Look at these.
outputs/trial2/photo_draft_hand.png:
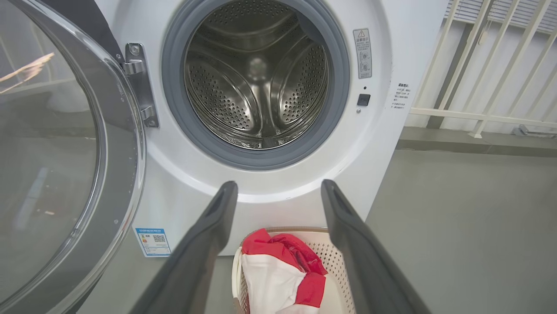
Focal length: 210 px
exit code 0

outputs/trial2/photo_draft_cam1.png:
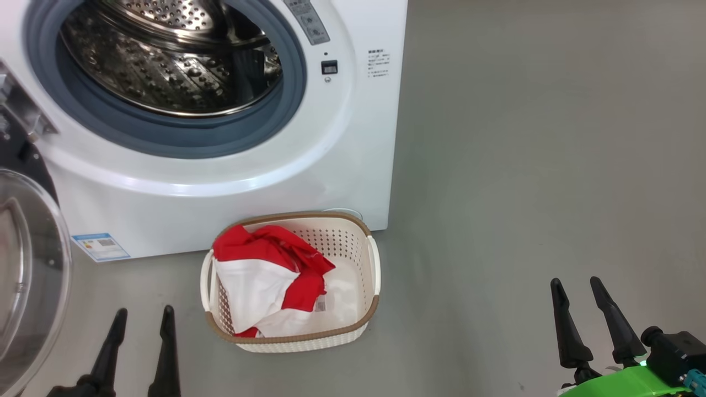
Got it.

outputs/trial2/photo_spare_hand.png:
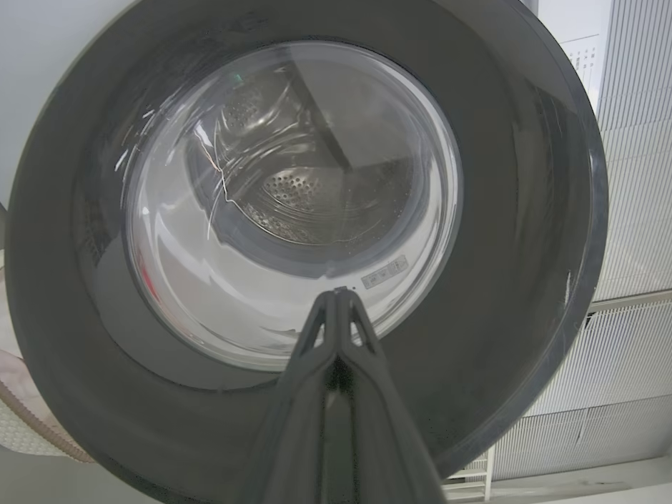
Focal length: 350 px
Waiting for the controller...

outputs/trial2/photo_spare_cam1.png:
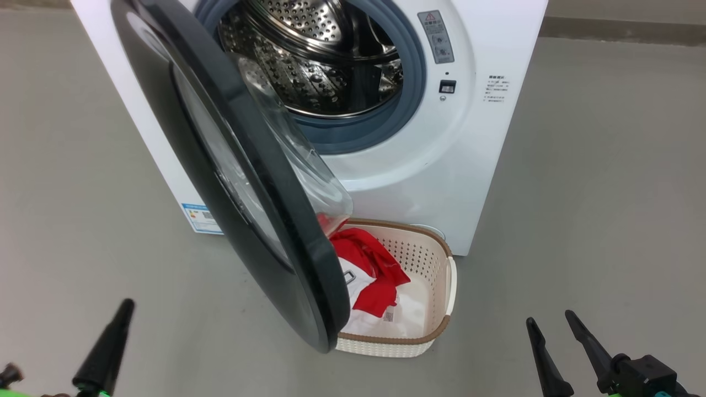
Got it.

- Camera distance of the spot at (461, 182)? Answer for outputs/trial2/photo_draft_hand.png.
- 1.171 m
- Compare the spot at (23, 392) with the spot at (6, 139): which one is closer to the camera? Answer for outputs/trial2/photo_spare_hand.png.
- the spot at (23, 392)
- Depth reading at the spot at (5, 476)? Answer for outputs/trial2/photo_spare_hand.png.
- 0.432 m
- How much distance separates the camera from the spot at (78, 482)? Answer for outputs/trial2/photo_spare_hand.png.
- 0.543 m
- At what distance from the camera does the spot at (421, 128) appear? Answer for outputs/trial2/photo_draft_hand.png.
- 1.439 m
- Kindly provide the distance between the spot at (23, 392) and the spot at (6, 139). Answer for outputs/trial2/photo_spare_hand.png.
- 0.338 m
